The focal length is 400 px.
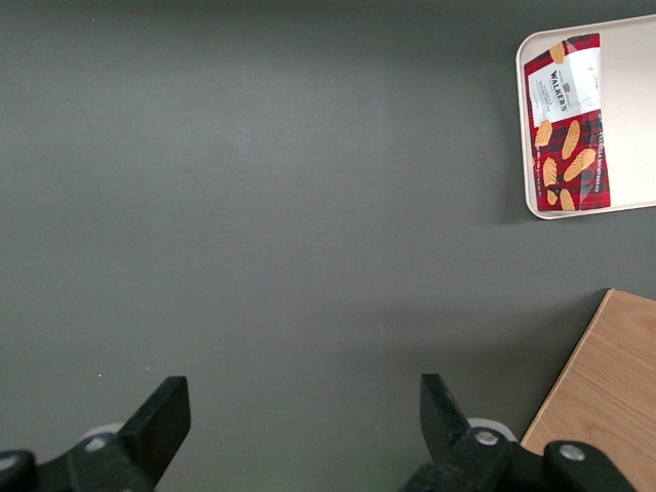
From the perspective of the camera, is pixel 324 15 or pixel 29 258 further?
pixel 29 258

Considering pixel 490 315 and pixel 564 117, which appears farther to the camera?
pixel 490 315

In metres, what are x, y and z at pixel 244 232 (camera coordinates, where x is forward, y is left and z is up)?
(0.617, 0.134, 0.030)

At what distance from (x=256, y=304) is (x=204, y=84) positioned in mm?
343

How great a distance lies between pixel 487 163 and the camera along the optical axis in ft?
1.95

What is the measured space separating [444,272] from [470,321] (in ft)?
0.30

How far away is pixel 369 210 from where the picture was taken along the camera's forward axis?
1.992 feet

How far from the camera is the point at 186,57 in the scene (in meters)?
0.58

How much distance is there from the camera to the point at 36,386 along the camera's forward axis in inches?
26.05

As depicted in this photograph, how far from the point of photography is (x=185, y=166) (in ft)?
1.99

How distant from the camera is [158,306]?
0.64 metres

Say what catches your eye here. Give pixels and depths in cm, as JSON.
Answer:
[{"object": "tray", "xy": [629, 114], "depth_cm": 57.8}, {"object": "red cookie box", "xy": [566, 122], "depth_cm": 51.8}, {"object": "cabinet", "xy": [605, 390], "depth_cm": 54.6}]

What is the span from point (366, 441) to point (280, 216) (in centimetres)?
39.7

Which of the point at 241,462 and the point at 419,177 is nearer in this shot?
the point at 419,177

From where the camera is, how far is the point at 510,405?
0.64 metres

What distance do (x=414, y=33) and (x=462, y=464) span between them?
2.000 ft

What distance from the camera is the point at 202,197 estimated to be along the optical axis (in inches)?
24.07

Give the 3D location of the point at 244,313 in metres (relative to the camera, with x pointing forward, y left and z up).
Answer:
(0.635, 0.138, -0.099)
